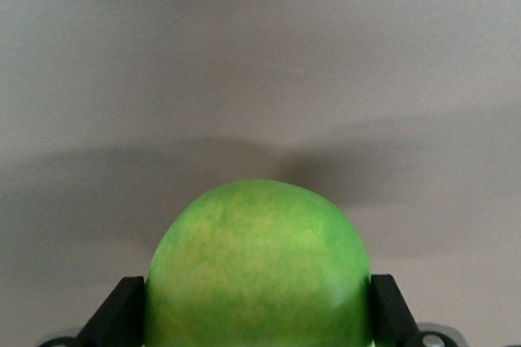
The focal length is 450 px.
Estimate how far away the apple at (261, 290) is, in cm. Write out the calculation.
True size ≈ 7.0 cm
Edge pixels: (146, 290), (367, 290)
Apparent size = 367 − 146 = 221 px
Depth = focal length × true size / apparent size = 450 × 7.0 / 221 = 14.3 cm
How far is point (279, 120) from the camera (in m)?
0.21
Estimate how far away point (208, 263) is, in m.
0.13
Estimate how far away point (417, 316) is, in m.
0.26
